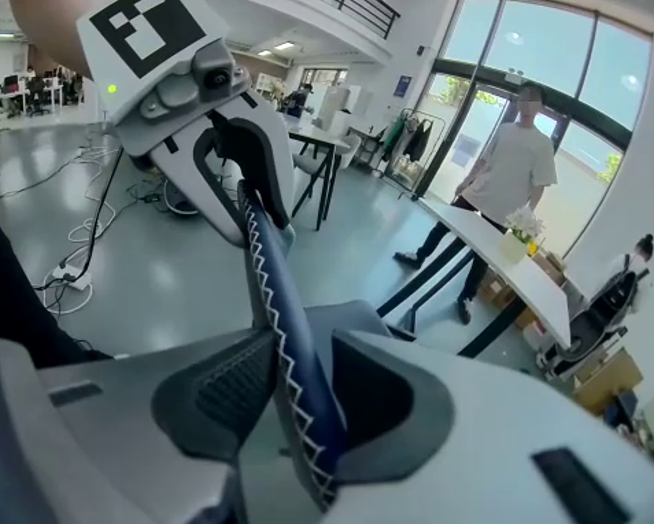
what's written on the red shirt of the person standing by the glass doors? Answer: the shirt isn't red, it's a plain-looking white one.
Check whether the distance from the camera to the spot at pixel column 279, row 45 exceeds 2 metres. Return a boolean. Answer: True
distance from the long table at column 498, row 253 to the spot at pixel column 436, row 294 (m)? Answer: 1.18
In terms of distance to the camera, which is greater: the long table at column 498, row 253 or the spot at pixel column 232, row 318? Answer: spot at pixel column 232, row 318
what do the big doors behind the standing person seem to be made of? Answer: glass with dark frames, probably metal
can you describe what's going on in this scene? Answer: a gripper is holding a dark blue item with white zigzag stitching in a bright, open office. someone stands near tall glass doors beside a white table with flowers on it, and other people are sitting further back. there are cables on the floor and a rack of clothes by the windows.
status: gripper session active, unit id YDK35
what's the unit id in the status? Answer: it's YDK35
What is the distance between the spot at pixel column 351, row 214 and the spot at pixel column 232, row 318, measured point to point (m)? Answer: 1.71
